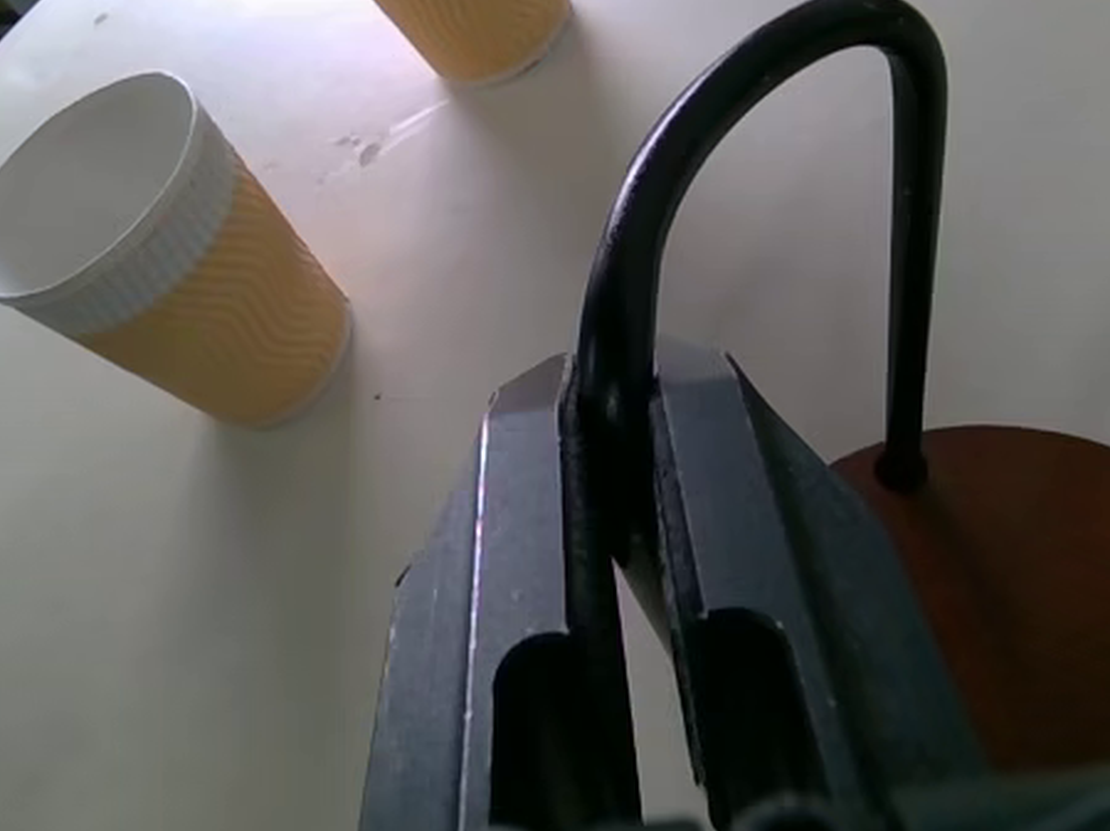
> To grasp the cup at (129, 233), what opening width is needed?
2.3 inches.
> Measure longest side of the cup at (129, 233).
3.9 inches.
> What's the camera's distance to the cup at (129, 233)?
8.8 inches.
